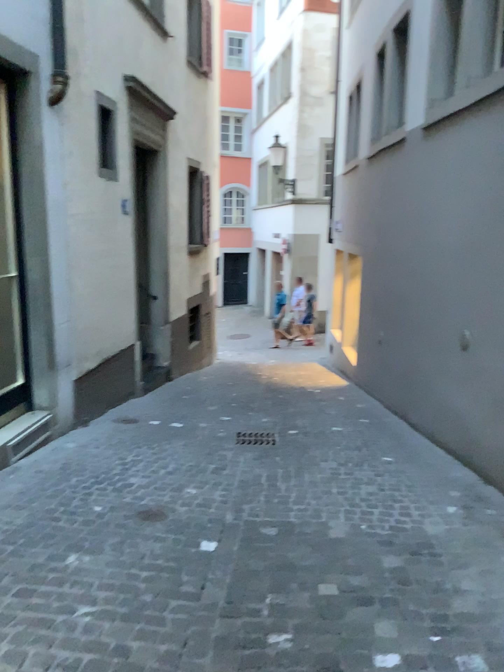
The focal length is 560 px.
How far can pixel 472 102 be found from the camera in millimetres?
4156

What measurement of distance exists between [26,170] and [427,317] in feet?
11.7

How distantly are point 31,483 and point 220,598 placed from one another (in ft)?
5.88

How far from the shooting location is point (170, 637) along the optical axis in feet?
6.98

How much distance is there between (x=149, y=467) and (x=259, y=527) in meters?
1.24

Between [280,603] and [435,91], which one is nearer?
[280,603]

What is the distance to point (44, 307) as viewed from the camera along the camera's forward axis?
14.9 feet

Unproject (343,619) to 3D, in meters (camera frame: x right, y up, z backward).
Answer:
(0.38, -1.19, -2.27)

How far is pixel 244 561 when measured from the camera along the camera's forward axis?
2752 millimetres

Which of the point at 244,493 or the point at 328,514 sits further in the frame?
the point at 244,493

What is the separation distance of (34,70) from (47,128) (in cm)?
42

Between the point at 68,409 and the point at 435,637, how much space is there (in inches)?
141

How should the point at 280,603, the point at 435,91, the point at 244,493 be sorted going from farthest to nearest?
the point at 435,91 → the point at 244,493 → the point at 280,603

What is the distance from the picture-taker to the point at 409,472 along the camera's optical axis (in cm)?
416

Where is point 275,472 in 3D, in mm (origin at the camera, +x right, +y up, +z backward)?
(184, -1072, -4137)

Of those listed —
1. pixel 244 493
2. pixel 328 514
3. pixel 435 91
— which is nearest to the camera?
pixel 328 514

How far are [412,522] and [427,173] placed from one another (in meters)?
3.13

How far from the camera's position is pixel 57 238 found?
457 cm

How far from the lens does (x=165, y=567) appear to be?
266cm

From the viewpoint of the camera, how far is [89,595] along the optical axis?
2.37 metres

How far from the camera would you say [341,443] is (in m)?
4.93

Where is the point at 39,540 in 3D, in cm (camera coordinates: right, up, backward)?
(-108, -108, -284)
